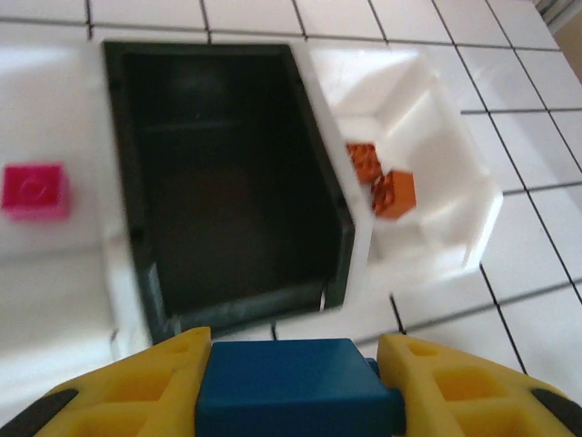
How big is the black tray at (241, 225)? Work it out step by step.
True span ≈ 17.6 cm
Edges: (215, 45), (254, 323)
Span in the image = √((254 − 215)² + (323 − 45)²) = 281 px
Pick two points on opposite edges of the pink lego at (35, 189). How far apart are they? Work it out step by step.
True span ≈ 3.5 cm
Edges: (35, 164), (35, 220)
Span in the image = 220 − 164 = 56 px
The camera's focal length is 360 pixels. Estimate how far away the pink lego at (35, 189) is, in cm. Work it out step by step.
Depth = focal length × true span ÷ span in the image = 360 × 3.5 ÷ 56 = 22.5 cm
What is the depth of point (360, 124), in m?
0.34
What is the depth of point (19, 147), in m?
0.24
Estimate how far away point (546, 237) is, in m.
0.36
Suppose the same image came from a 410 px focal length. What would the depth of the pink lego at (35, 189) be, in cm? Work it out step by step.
Depth = focal length × true span ÷ span in the image = 410 × 3.5 ÷ 56 = 25.6 cm
